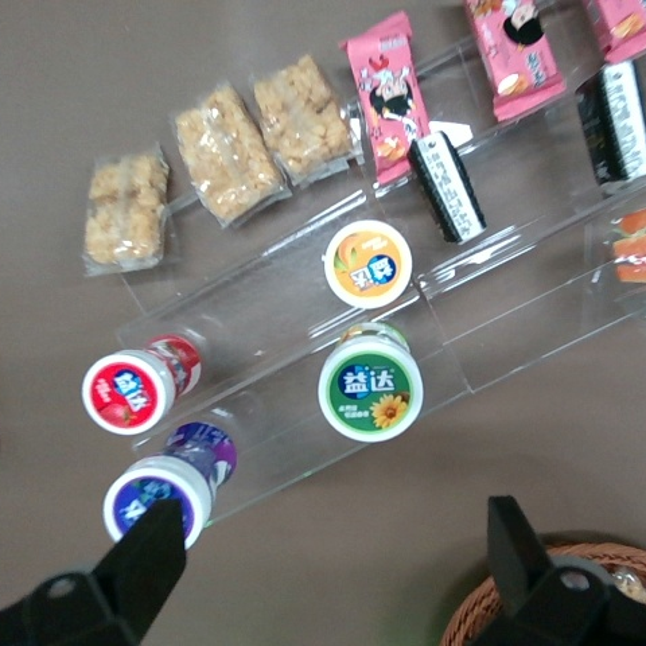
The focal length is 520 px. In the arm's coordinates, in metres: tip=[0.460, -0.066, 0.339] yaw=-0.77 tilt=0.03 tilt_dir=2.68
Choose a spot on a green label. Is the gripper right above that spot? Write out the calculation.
Green label: at (369, 389)
Where the gripper would land: (363, 393)
Offset right in the image ≈ 0.003 m
Offset up in the image ≈ 0.003 m
Image right, in the arm's axes = (cos(yaw), sin(yaw)) = (cos(-0.77), sin(-0.77)) = (0.718, -0.696)
Image up, in the arm's axes = (-sin(yaw), cos(yaw)) = (0.696, 0.718)
Move = offset right * image right + offset up * image up = 0.003 * (0.718, -0.696) + 0.003 * (0.696, 0.718) = (0.004, 0.000) m
Goal = tip + move = (0.460, -0.066) + (0.004, 0.000) = (0.464, -0.066) m
Distance to move = sqrt(0.004^2 + 0.000^2) = 0.004 m
Lined up (within 0.02 m)? 0.004 < 0.02, so yes
